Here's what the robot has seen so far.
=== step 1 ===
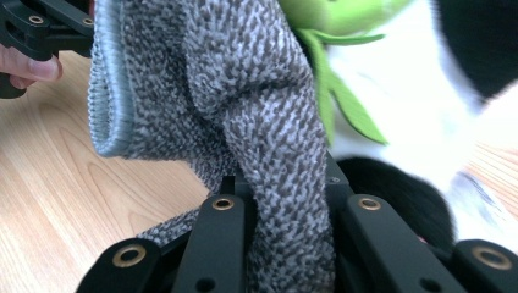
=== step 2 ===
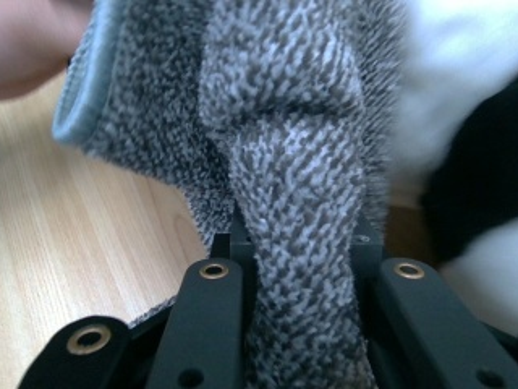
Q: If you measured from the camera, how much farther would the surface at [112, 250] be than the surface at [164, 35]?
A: 0.118 m.
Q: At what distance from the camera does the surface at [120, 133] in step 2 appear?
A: 0.085 m.
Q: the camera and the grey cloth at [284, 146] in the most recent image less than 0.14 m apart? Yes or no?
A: Yes.
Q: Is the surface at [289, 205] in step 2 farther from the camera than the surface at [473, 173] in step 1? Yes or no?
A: No.
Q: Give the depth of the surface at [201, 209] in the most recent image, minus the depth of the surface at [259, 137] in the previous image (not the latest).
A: 0.045 m.
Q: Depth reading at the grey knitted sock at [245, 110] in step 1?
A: 0.074 m.
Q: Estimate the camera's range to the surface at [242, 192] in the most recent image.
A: 0.078 m.
